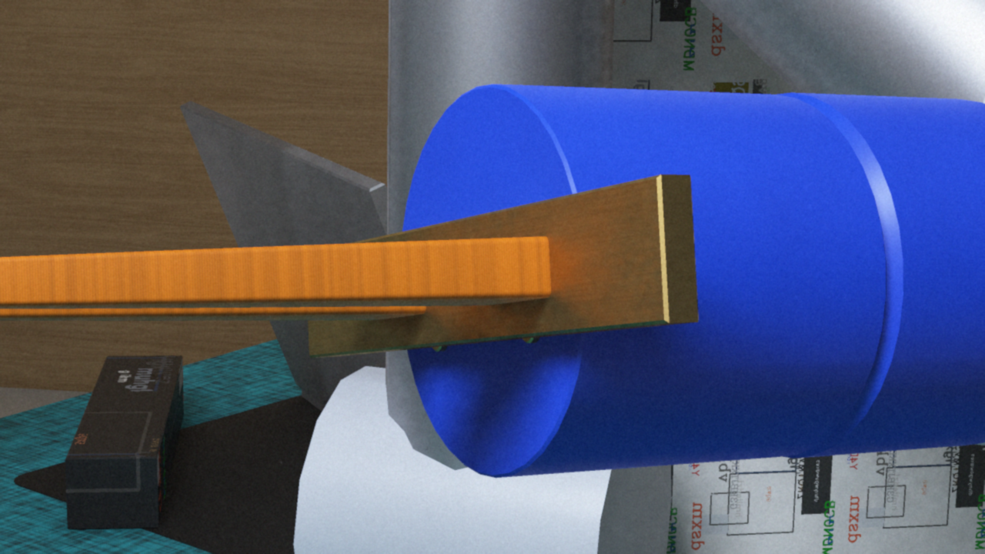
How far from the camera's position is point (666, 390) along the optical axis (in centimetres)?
31.9

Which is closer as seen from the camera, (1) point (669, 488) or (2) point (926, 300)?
(2) point (926, 300)

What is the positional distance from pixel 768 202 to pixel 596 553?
0.244m

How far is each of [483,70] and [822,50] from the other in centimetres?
12.5

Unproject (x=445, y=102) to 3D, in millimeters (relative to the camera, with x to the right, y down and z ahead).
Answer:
(-13, -50, 551)

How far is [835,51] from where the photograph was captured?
447 mm

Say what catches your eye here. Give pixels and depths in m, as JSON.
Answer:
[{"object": "box", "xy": [125, 445], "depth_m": 0.943}]

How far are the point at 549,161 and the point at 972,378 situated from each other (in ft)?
0.310

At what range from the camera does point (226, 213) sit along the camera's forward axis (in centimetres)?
111.9

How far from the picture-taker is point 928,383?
0.347 m

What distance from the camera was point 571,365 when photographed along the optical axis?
0.310 meters

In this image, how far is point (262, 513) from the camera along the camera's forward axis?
3.142 ft

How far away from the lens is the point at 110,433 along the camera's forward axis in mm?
962

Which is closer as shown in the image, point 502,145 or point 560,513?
point 502,145

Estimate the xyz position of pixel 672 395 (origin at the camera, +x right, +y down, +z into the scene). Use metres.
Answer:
(0.030, 0.020, 0.321)

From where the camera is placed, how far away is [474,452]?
340 millimetres

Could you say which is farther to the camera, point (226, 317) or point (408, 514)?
point (408, 514)

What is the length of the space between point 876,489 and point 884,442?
0.331 metres
